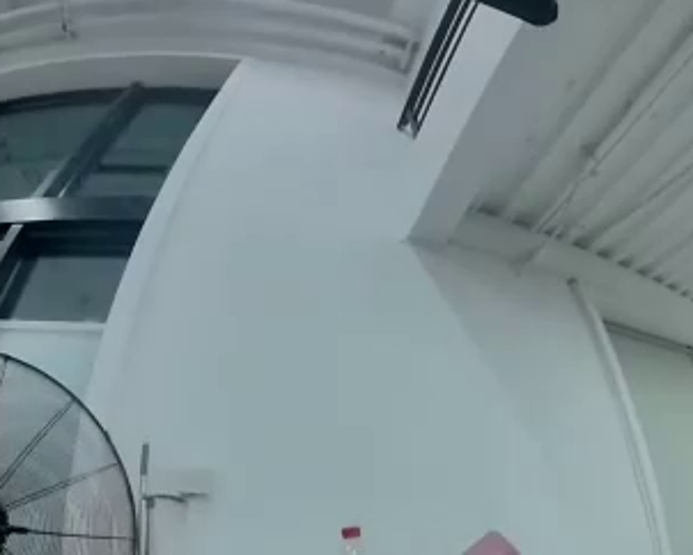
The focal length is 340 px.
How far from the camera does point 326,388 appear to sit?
1096 mm

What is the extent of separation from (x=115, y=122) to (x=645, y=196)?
3768 mm

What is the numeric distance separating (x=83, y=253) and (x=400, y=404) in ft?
6.17

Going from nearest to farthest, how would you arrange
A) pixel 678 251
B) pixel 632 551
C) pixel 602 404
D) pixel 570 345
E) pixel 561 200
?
1. pixel 632 551
2. pixel 602 404
3. pixel 570 345
4. pixel 561 200
5. pixel 678 251

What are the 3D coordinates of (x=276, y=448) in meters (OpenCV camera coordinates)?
(-0.219, 0.493, 0.931)

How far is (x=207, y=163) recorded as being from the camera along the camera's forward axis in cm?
177.8

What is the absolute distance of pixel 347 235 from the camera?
1.62 meters

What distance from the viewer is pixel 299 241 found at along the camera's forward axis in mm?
1523

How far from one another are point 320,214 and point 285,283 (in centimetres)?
45.5

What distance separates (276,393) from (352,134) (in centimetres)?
179.3

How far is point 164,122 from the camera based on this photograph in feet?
9.34

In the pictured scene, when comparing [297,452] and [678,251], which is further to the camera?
[678,251]

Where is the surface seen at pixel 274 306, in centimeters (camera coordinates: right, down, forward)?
(-26.4, 9.8, 127.4)

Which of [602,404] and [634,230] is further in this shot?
[634,230]

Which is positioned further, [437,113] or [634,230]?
[634,230]

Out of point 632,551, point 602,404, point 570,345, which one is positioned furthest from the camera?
point 570,345

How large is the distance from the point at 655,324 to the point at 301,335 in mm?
2674

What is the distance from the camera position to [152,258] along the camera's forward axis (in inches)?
51.70

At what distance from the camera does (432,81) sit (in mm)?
2038

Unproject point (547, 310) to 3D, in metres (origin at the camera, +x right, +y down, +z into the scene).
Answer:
(1.049, 0.126, 1.665)

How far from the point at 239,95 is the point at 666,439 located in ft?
11.81

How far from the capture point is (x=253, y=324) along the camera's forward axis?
1.20 m

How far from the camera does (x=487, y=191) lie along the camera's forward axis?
1.81 meters
